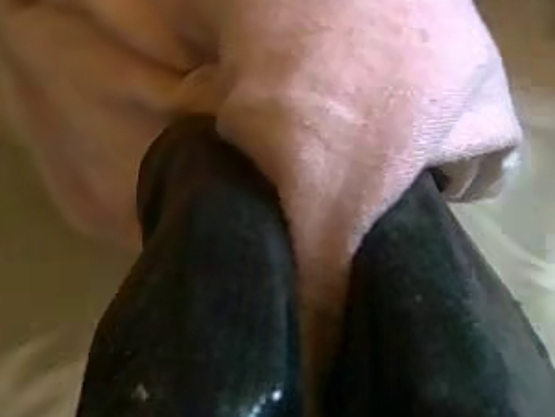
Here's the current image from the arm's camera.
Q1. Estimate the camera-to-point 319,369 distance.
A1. Looks like 69mm.

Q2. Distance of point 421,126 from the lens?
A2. 67mm, roughly.

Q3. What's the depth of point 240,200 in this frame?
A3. 64mm from the camera.

